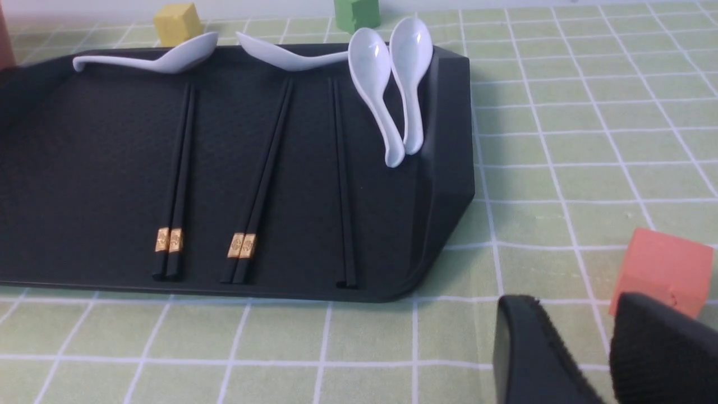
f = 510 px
Using depth, how far is the orange cube seen at (664,270) from the spot at pixel (216,131)? Roughly is fine. Tell me briefly.
360 mm
Compute the depth of the orange cube seen at (664,270) in camera coordinates. Roughly is fine. Tell me briefly.
I'd say 273 mm.
What is the depth value of the spot at pixel (33,334)? Roughly is fine. Tell me briefly.
It's about 318 mm away.
Estimate depth: the spot at pixel (601,118). Roughly is fine. Tell me briefly.
I'd say 435 mm.
What is the true 3D distance from the spot at pixel (533,266) to the spot at pixel (60,336)? Roughly is fine. Tell me briefly.
Roughly 298 mm.
Which object has the greater depth, the spot at pixel (113,353) or the spot at pixel (216,131)? Tell me briefly.
The spot at pixel (216,131) is farther.
